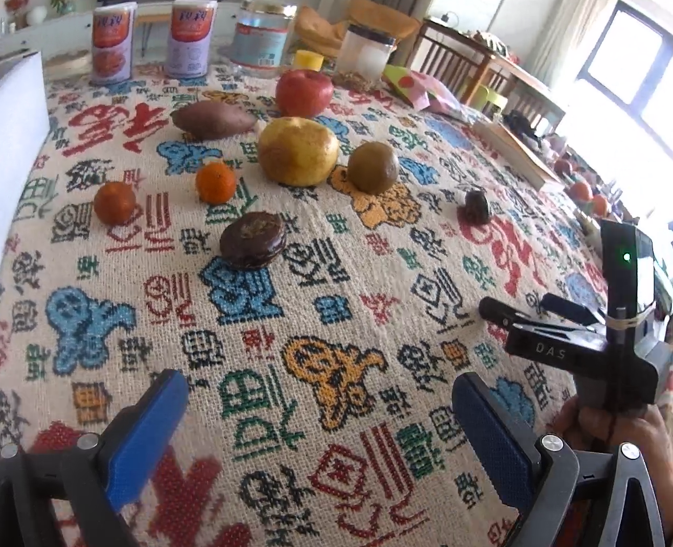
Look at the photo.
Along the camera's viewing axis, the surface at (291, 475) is 13 centimeters out.
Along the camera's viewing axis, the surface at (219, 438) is 13 centimeters out.
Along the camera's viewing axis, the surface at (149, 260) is 18 centimeters out.
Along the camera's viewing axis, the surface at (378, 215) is 27 centimeters out.
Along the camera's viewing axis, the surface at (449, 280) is 26 centimeters out.
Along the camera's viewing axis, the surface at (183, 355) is 15 centimeters out.
